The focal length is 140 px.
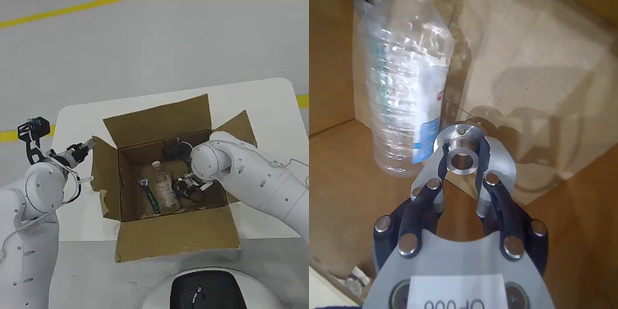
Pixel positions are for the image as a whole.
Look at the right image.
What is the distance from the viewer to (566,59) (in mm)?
93

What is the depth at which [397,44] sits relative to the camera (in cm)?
8.4

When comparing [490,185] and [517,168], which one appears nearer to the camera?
[490,185]

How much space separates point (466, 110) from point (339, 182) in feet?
0.533

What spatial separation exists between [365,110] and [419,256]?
0.725 ft

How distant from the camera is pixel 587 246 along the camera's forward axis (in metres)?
0.086

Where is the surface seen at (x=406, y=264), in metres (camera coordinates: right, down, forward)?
(-0.022, 0.042, 0.053)

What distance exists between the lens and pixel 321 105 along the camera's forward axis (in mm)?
163

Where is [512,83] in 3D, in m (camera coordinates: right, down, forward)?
(0.040, -0.059, 0.114)

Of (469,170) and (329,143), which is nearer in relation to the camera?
(469,170)

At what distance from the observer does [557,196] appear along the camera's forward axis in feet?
0.448

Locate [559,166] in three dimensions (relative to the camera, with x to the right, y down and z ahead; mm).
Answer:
(93, 13, 136)

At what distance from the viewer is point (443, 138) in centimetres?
12.7

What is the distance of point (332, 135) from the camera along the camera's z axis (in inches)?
7.27

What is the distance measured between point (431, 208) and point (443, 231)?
109 mm

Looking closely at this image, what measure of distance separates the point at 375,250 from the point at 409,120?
0.090 m

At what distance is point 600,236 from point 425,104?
0.496 ft

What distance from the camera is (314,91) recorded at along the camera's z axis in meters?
0.148

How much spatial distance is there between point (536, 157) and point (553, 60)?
0.085 meters

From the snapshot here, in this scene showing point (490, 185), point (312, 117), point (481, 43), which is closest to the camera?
point (490, 185)

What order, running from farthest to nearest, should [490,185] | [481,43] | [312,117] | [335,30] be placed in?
[312,117] → [335,30] → [481,43] → [490,185]

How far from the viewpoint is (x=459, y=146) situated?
0.120 m

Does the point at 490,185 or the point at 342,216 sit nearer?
the point at 490,185
